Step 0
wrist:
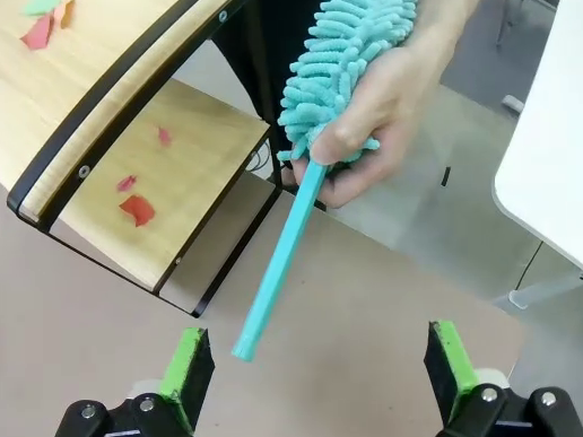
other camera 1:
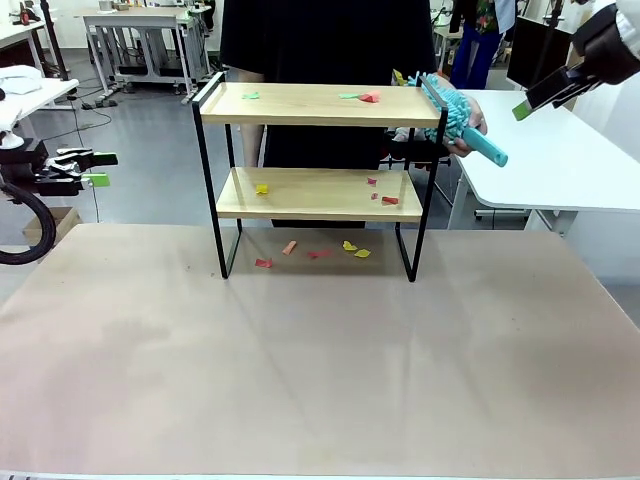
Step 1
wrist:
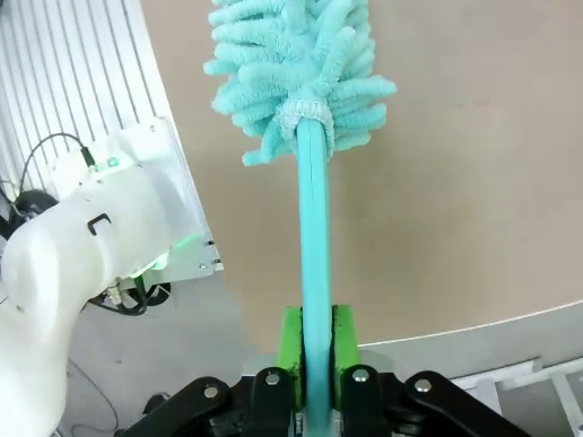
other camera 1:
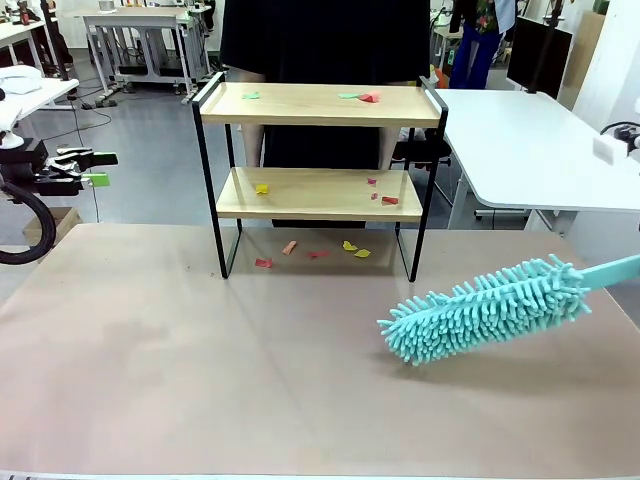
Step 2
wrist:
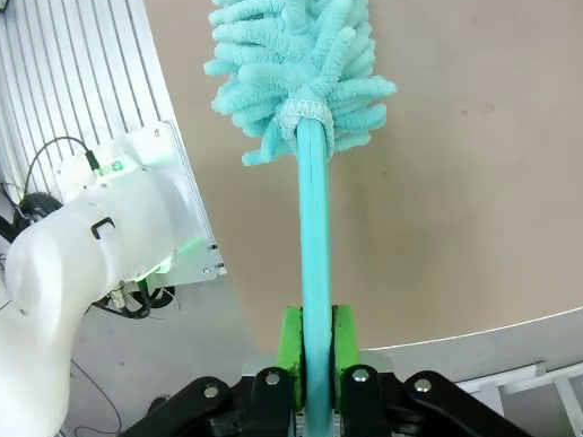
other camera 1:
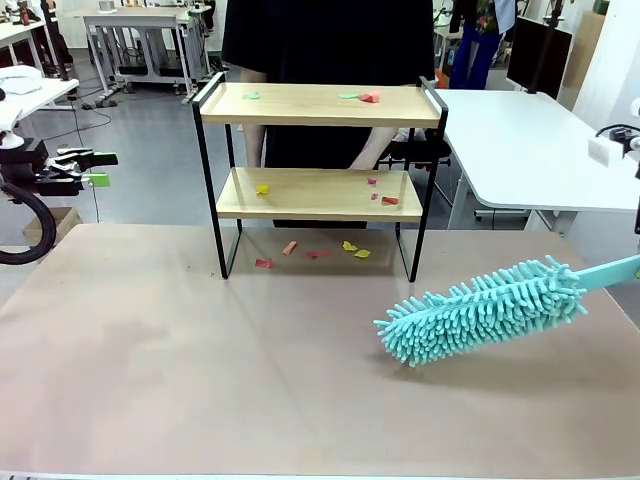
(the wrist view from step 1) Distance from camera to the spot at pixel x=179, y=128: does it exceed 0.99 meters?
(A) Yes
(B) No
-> B
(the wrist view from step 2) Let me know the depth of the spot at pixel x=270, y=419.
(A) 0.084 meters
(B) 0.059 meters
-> A
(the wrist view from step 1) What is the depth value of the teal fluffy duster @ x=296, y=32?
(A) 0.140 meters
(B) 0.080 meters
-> A
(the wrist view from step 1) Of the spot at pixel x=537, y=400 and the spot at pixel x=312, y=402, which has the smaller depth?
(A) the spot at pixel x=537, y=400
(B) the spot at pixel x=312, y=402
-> B
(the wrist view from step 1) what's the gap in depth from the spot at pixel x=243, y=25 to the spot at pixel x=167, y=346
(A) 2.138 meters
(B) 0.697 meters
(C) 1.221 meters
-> C
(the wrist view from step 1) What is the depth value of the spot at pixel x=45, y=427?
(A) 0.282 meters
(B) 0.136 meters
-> A
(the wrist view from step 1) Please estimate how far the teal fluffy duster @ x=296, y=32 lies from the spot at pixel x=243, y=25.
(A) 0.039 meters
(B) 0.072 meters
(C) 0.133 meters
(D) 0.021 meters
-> D
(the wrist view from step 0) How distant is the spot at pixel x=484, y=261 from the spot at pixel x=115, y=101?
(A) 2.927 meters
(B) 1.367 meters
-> B
